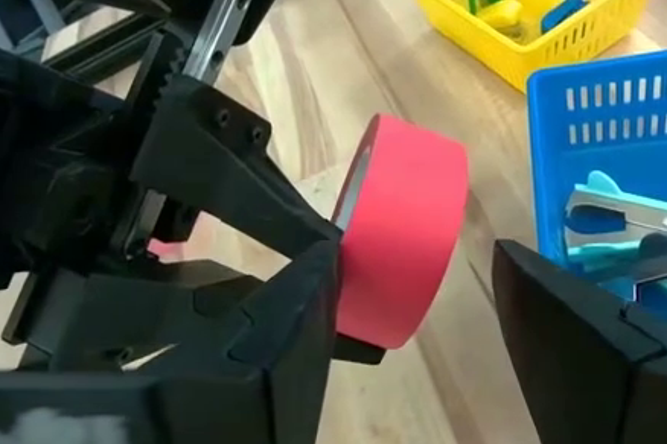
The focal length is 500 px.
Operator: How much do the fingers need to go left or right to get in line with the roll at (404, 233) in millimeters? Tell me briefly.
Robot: For the roll at (404, 233): 5 millimeters to the left.
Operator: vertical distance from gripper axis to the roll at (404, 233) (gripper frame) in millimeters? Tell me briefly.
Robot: 7 millimeters up.
